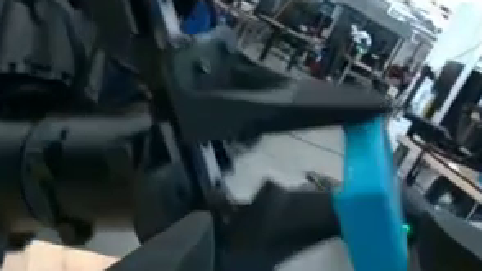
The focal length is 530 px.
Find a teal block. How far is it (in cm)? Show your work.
Position in the image: (371, 199)
Opposite edges: (335, 210), (398, 198)
Span in the image = sqrt((398 - 335)^2 + (210 - 198)^2) = 64 px
Actual span: about 1.9 cm
Depth = focal length * actual span / span in the image = 530 * 1.9 / 64 = 15.7 cm
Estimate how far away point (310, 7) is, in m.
5.542
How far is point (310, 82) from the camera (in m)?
0.205
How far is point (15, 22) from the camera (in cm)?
27.0
